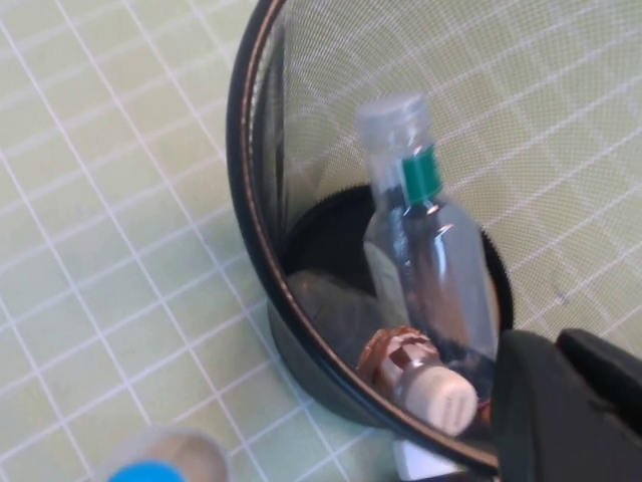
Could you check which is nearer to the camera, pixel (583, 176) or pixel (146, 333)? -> pixel (146, 333)
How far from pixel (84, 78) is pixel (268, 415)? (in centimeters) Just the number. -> 30.7
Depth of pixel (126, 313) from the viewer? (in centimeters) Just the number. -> 44.7
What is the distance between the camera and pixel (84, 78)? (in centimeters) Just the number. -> 49.8
